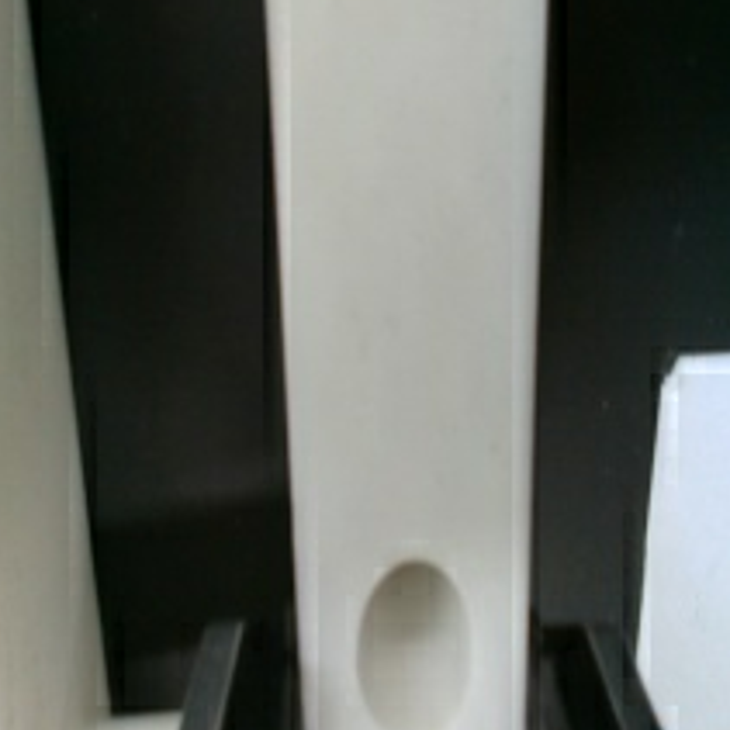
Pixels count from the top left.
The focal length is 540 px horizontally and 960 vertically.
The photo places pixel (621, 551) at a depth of 4.3 in.
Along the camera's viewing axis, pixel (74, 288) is 3.8 in out.
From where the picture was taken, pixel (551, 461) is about 4.2 in away.
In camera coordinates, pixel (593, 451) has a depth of 4.2 in.
